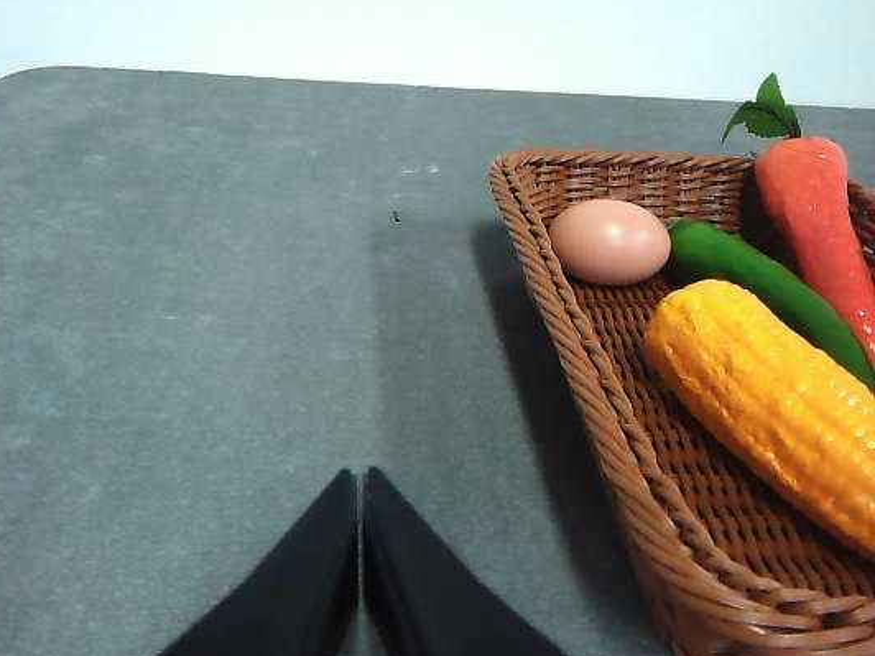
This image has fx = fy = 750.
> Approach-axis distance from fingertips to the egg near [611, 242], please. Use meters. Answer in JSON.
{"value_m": 0.259}
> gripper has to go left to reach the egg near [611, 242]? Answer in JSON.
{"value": false}
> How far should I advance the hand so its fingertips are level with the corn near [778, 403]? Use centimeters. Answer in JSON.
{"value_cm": 12.5}
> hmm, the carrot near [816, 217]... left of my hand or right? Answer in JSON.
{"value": "right"}
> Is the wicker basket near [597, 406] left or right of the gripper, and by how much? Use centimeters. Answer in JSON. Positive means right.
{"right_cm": 7.2}
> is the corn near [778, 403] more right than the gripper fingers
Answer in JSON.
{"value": true}
